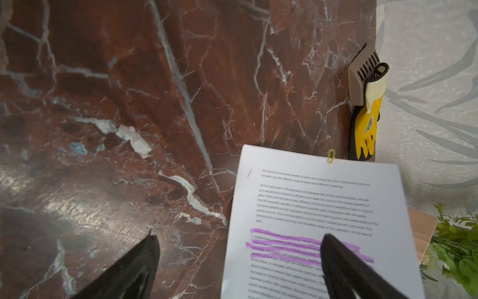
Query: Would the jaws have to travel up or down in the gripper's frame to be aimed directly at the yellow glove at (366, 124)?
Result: Down
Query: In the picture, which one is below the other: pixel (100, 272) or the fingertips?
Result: Pixel (100, 272)
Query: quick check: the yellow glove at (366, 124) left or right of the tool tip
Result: Right
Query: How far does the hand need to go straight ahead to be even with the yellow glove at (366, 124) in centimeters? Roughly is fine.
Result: 30 cm
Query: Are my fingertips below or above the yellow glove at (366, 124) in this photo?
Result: Below
